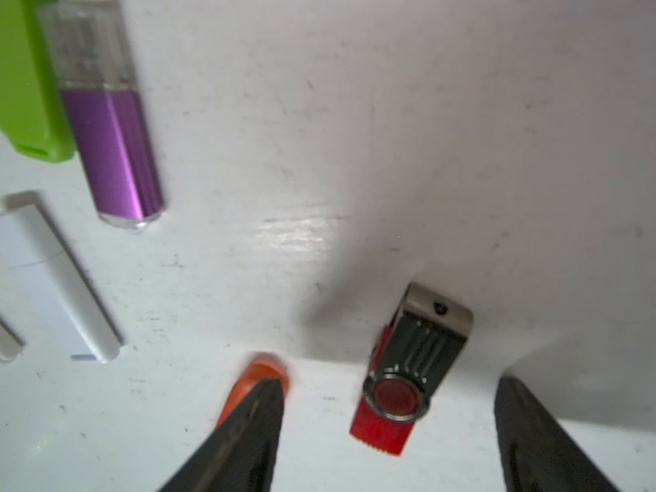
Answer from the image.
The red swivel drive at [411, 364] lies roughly 2 centimetres from the fingertips.
